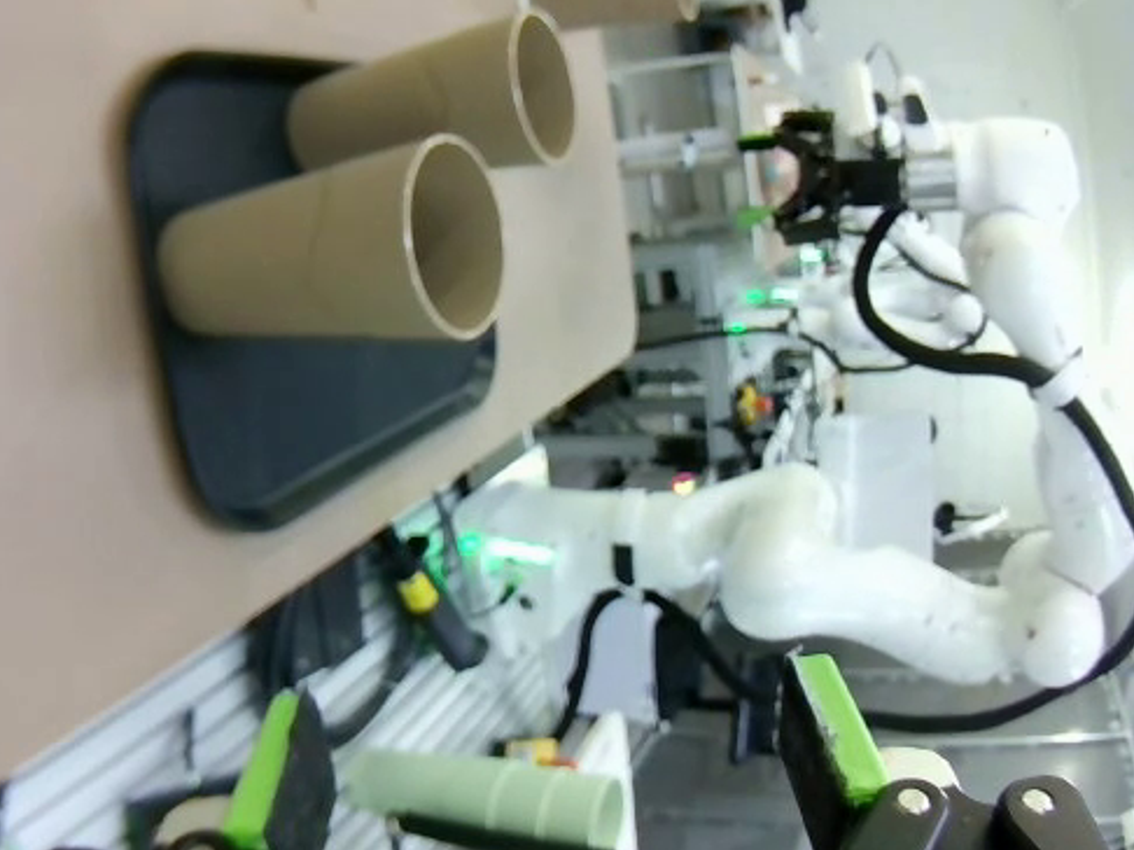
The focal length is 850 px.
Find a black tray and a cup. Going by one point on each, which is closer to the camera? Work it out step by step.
Black tray: pixel (281, 416), depth ≈ 48.5 cm
Cup: pixel (374, 246), depth ≈ 32.4 cm
Comparison: 32.4 < 48.5
Closer to the camera: cup
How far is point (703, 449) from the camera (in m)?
2.512
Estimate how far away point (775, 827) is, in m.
3.344
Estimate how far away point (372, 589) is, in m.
0.802
